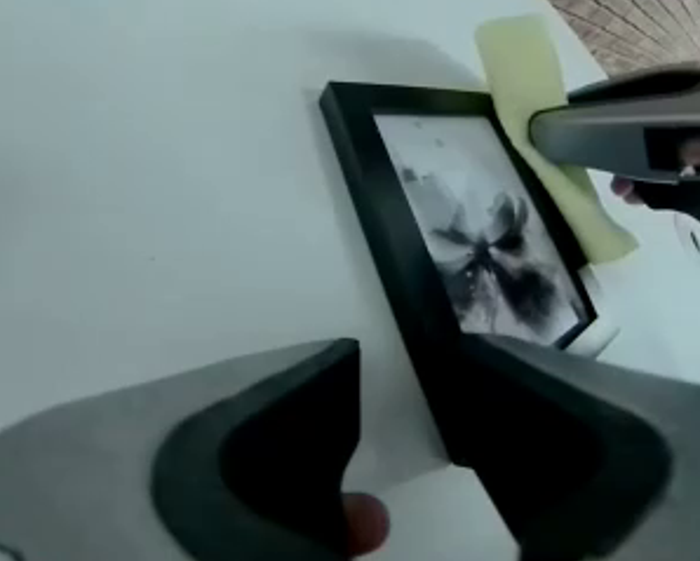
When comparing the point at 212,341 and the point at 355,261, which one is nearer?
the point at 212,341

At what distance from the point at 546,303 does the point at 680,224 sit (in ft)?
0.991

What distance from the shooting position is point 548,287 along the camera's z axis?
0.498 ft

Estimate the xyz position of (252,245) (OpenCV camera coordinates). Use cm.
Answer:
(-3.1, -1.1, 11.5)

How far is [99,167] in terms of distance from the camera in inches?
3.95

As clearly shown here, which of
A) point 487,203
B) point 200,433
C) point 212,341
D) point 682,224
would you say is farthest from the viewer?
point 682,224

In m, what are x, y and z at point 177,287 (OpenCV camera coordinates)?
(-0.050, 0.004, 0.103)

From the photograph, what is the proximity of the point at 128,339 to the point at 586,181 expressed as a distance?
20.9cm

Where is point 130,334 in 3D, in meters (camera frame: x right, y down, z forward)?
(-0.060, 0.017, 0.096)

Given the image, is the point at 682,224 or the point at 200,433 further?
the point at 682,224

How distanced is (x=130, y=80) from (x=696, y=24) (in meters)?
1.999

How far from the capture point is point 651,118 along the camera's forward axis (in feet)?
0.323

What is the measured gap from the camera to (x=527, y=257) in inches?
5.98

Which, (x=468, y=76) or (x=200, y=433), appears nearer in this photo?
(x=200, y=433)

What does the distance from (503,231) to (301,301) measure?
3.74 inches

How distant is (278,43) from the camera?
0.139 metres

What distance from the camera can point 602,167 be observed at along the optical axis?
0.130 meters

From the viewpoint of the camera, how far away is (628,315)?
0.189 meters

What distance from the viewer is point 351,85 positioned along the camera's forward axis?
0.133 m

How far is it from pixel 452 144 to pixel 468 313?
0.080 meters

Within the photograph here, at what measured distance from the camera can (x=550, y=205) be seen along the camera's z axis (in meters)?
0.170

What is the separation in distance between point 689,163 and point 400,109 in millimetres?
128

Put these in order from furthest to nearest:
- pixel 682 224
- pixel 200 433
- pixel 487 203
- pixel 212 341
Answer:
pixel 682 224 > pixel 487 203 > pixel 212 341 > pixel 200 433
